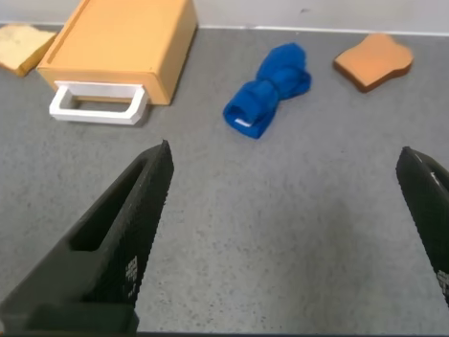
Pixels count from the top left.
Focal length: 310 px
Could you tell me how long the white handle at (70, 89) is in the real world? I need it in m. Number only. 0.15
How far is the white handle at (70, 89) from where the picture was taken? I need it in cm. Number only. 50
